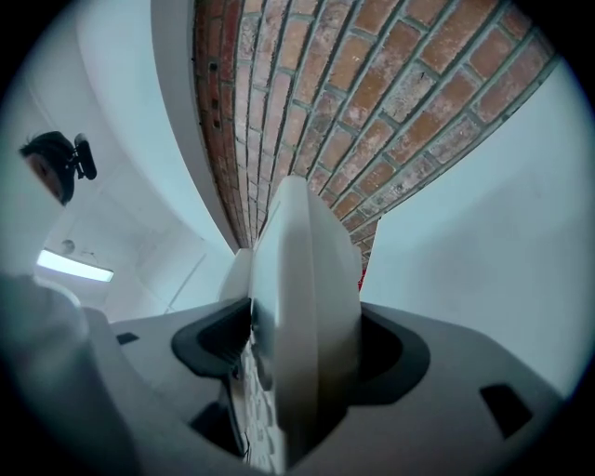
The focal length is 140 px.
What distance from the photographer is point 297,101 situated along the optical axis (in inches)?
9.64

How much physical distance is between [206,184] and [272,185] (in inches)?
14.26

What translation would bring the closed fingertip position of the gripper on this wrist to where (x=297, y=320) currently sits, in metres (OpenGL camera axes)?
(0.008, 0.017, 0.054)

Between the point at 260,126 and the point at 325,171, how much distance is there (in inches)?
8.84

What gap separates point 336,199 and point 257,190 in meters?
0.35

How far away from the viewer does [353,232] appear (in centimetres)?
50.4

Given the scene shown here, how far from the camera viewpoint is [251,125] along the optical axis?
1.129 ft

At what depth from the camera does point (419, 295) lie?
17.4 cm

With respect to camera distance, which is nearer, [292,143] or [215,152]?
[292,143]

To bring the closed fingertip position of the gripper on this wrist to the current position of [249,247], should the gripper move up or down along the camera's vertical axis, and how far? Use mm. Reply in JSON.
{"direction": "down", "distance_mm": 123}

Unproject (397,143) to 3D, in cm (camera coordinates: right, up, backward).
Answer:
(20.1, 17.8, -21.8)

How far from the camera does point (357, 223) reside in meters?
0.46

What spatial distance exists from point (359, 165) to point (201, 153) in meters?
0.58

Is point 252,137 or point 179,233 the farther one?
point 179,233

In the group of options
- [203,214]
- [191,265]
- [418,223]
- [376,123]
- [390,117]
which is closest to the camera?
[390,117]

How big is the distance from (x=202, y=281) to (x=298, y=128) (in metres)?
2.79

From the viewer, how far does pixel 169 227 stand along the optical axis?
2265 millimetres

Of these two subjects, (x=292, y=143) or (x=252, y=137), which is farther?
(x=252, y=137)

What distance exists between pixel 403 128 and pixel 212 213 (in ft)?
3.09

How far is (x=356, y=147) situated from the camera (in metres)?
0.27

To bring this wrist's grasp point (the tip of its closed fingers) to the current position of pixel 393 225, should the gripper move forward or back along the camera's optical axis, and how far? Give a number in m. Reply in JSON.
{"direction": "forward", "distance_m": 0.201}

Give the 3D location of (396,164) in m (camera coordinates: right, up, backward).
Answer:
(0.216, 0.149, -0.250)

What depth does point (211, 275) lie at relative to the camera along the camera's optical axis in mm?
2267

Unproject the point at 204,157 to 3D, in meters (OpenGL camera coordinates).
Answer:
(-0.389, 0.316, -0.489)

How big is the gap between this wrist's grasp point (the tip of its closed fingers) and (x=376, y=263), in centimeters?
27.3

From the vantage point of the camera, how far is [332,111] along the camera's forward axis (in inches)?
9.14

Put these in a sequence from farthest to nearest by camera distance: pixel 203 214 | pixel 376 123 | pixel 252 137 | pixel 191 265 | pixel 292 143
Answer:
pixel 191 265 > pixel 203 214 > pixel 252 137 > pixel 292 143 > pixel 376 123
